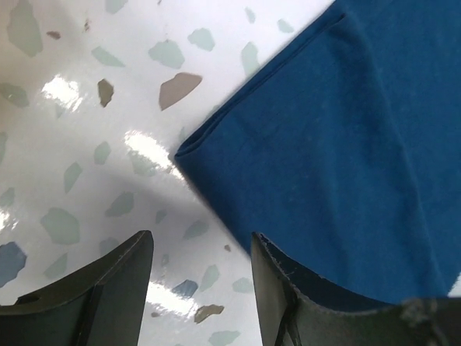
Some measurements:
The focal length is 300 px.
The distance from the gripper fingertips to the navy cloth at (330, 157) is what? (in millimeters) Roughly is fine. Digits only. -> 108
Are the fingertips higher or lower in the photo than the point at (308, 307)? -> higher
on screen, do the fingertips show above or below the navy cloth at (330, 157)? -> below
